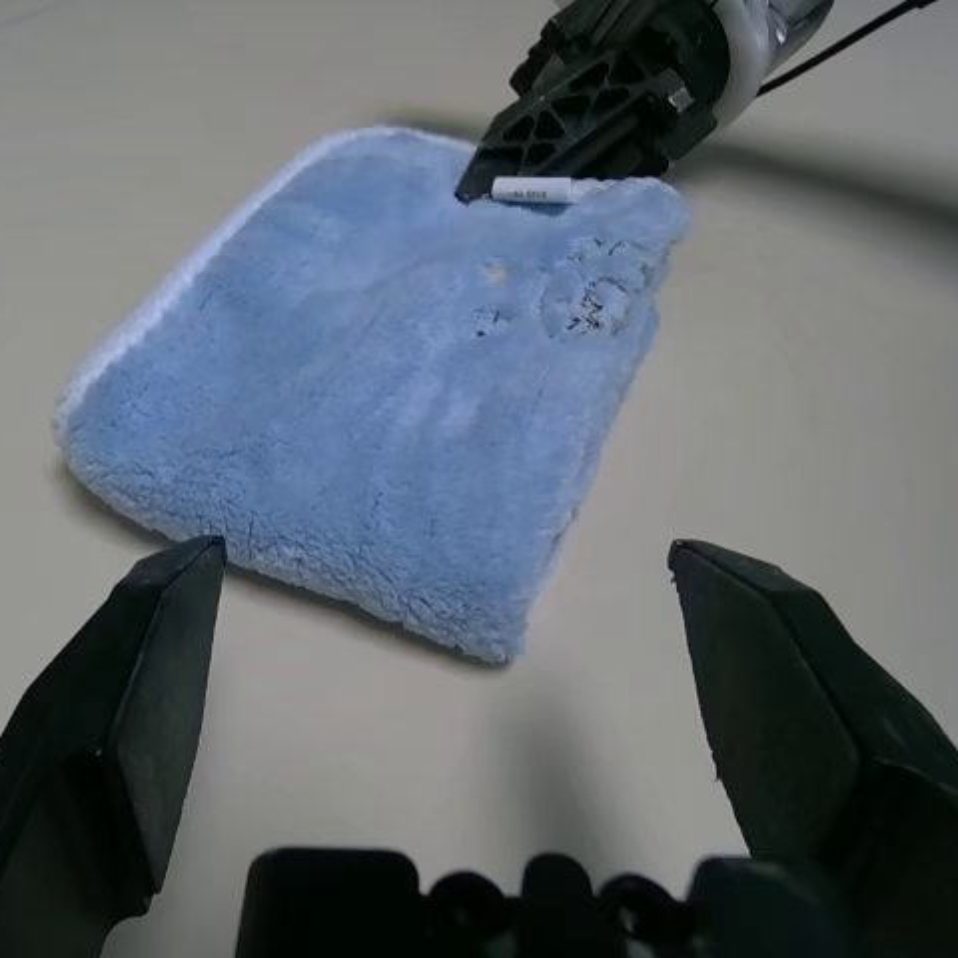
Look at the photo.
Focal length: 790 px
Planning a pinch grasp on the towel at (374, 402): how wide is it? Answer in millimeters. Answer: Probably around 135 millimeters.
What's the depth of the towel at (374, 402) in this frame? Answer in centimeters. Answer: Looks like 20.9 centimeters.
